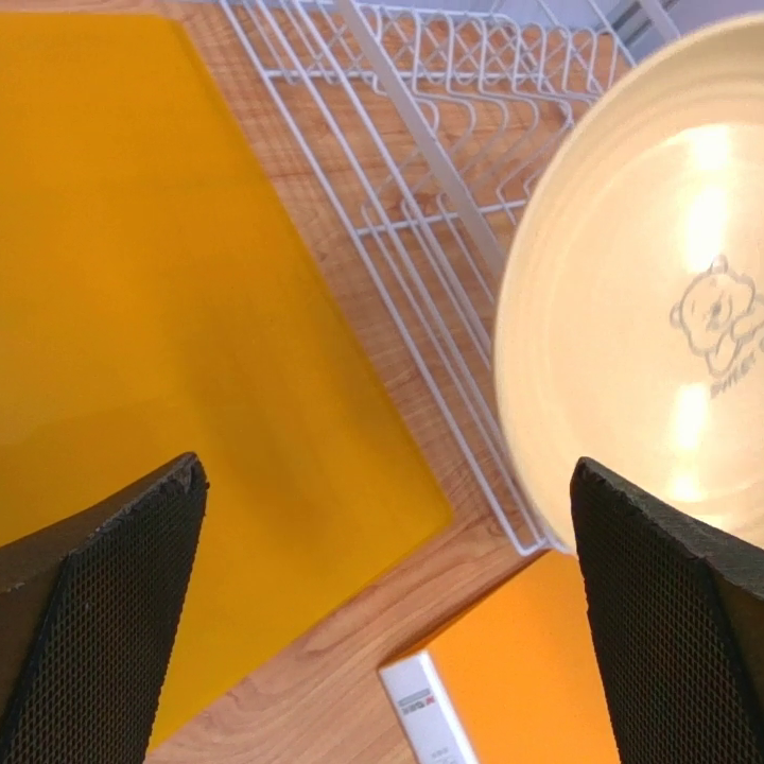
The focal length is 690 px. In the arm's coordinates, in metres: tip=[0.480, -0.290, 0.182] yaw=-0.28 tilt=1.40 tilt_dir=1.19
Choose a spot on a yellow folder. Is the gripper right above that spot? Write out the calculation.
Yellow folder: pixel (19, 271)
Spot straight below the gripper: (185, 598)
Error right in the image: about -0.089 m
Error up in the image: about 0.117 m
Image right, in the arm's axes = (cos(yaw), sin(yaw)) = (cos(-0.28), sin(-0.28)) = (0.961, -0.276)
Image up, in the arm's axes = (-sin(yaw), cos(yaw)) = (0.276, 0.961)
Move = error right * image right + error up * image up = -0.089 * (0.961, -0.276) + 0.117 * (0.276, 0.961) = (-0.053, 0.137) m
Target = tip + move = (0.480, -0.290) + (-0.053, 0.137) = (0.427, -0.153) m
Length of the move = sqrt((-0.053)^2 + 0.137^2) = 0.147 m
Lined up (within 0.02 m)? 0.147 >= 0.02, so no
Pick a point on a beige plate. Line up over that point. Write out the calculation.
Beige plate: pixel (736, 287)
Spot straight below the gripper: (185, 598)
Error right in the image: about 0.145 m
Error up in the image: about 0.103 m
Image right, in the arm's axes = (cos(yaw), sin(yaw)) = (cos(-0.28), sin(-0.28)) = (0.961, -0.276)
Image up, in the arm's axes = (-sin(yaw), cos(yaw)) = (0.276, 0.961)
Move = error right * image right + error up * image up = 0.145 * (0.961, -0.276) + 0.103 * (0.276, 0.961) = (0.168, 0.059) m
Target = tip + move = (0.480, -0.290) + (0.168, 0.059) = (0.648, -0.231) m
Length of the move = sqrt(0.168^2 + 0.059^2) = 0.178 m
Lined up to begin with (within 0.02 m)? 0.178 >= 0.02, so no
